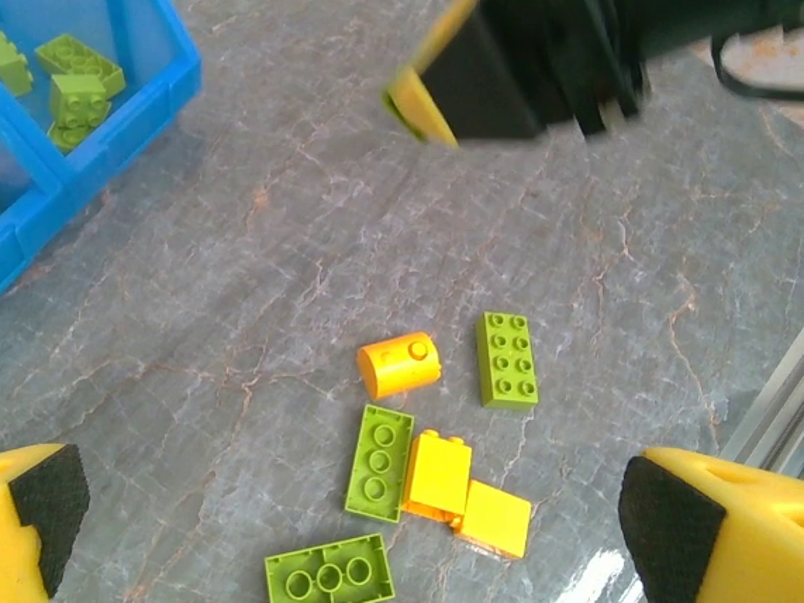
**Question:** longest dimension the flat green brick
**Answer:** 6.4 centimeters.

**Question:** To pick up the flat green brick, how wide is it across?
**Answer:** 3.6 centimeters.

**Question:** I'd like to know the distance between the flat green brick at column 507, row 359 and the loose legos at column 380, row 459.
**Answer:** 10.8 centimeters.

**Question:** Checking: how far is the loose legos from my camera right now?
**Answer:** 33.5 centimeters.

